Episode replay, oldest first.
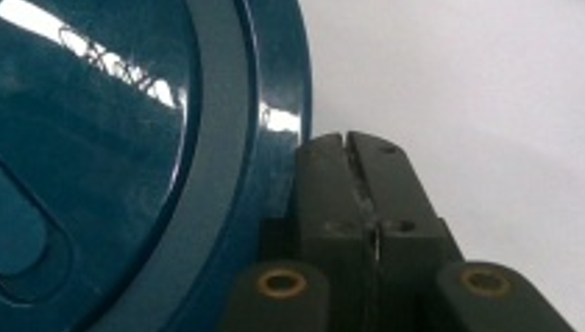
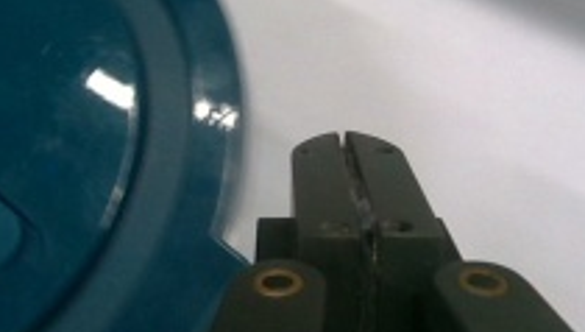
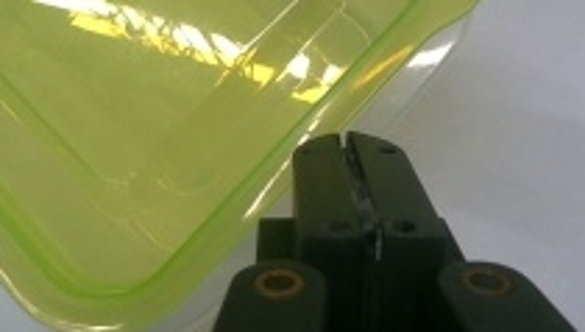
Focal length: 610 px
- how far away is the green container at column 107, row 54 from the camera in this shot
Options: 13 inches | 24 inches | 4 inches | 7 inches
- 7 inches
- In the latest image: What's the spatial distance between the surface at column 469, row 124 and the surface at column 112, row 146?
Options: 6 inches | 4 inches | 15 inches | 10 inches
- 4 inches
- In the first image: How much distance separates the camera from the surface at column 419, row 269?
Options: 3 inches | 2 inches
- 3 inches
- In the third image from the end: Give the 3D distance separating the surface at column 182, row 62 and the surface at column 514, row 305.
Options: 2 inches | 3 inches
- 3 inches
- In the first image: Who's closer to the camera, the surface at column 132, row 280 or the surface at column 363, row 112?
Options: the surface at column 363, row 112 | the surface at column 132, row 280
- the surface at column 132, row 280
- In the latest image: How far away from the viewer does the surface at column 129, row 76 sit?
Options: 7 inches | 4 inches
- 7 inches
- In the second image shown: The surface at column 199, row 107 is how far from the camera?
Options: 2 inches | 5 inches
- 5 inches
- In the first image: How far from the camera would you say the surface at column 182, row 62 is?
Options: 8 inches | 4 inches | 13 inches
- 4 inches
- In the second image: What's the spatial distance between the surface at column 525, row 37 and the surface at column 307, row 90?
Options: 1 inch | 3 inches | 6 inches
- 3 inches
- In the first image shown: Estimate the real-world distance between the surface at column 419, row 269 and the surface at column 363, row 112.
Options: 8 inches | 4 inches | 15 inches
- 4 inches
